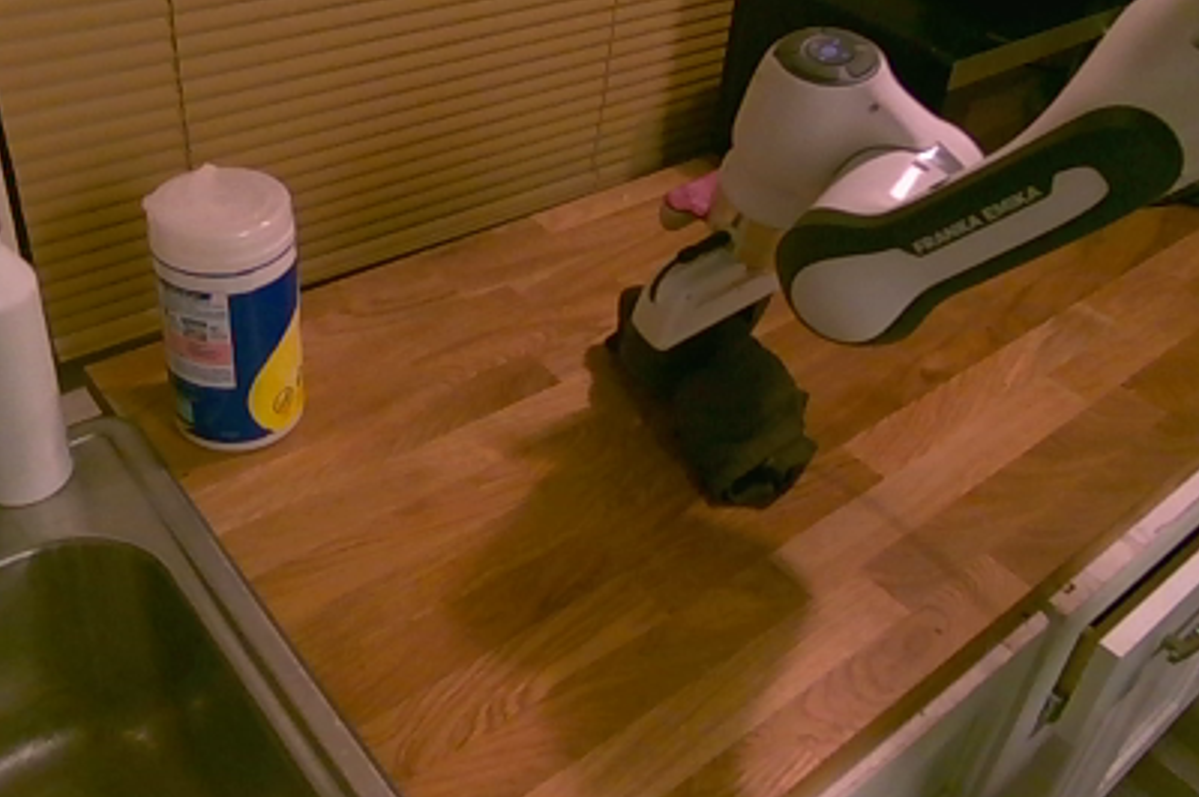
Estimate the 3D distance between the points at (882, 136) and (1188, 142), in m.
0.20
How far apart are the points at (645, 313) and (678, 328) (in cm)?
3.1
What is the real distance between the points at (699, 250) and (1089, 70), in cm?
30.7
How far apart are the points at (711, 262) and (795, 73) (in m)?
0.17
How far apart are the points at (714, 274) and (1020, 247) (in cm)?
26.0
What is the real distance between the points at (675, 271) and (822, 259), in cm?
16.2
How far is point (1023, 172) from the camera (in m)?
0.64
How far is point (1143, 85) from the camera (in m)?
0.61
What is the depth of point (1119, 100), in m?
0.62
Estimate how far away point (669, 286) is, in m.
0.88
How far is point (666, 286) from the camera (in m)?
0.88
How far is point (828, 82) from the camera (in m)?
0.76
